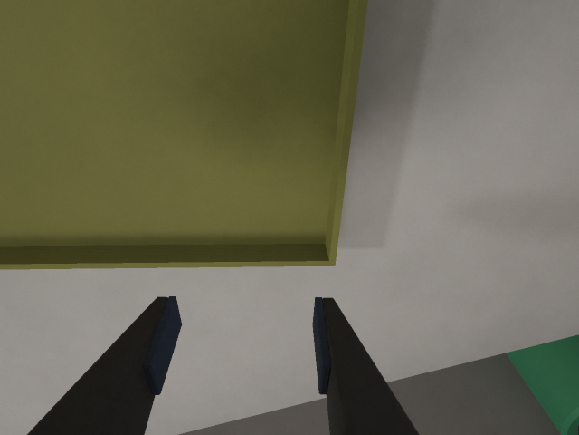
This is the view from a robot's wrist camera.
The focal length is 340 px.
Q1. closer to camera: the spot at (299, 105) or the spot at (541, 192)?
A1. spot at (299, 105)

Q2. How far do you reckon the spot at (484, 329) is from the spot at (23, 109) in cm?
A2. 28.6

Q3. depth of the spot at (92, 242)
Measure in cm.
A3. 17.6

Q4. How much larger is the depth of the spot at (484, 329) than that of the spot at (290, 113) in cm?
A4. 8.5

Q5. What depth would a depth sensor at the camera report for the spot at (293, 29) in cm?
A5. 12.9

